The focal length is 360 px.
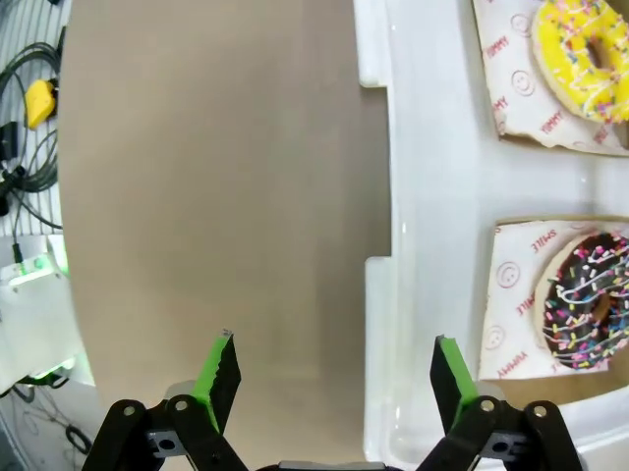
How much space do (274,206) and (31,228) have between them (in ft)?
1.493

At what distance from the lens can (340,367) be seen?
0.244 meters

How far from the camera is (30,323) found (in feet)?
1.100

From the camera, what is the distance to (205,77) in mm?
219

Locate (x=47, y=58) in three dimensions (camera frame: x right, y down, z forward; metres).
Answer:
(-0.380, -0.264, 0.351)

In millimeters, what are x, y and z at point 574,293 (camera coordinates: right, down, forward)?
(152, 29, 170)

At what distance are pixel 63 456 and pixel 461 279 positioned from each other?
263.4cm

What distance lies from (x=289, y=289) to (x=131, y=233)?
0.424 ft

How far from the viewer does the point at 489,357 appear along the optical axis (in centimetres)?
21.7

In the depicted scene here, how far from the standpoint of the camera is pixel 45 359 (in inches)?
14.16

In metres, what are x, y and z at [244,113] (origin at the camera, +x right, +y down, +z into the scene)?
(-0.047, -0.086, 0.220)

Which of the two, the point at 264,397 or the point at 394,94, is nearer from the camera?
the point at 394,94

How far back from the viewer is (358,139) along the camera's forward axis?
214 millimetres

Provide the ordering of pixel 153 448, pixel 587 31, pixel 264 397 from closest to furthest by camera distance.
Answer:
1. pixel 153 448
2. pixel 587 31
3. pixel 264 397

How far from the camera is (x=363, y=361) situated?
24.0cm

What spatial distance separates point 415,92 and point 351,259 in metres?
0.112

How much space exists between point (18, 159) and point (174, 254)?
42.7 centimetres

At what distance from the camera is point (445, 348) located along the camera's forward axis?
0.121 metres

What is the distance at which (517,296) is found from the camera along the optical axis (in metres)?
0.207

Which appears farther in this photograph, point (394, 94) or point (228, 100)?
point (228, 100)

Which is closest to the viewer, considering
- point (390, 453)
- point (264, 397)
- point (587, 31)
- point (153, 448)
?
point (153, 448)

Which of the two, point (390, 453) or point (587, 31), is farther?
point (390, 453)

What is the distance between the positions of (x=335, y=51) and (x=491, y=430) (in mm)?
217
